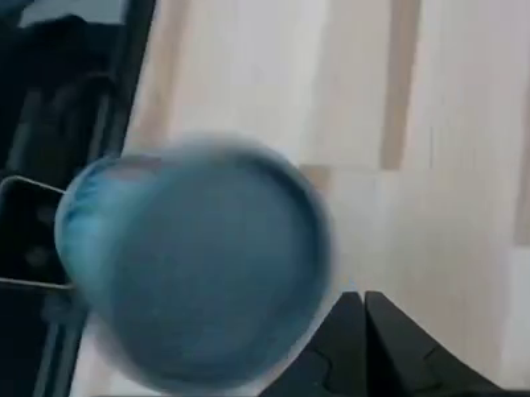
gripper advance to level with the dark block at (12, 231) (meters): 0.064
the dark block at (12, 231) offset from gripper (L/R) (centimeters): left by 13.2
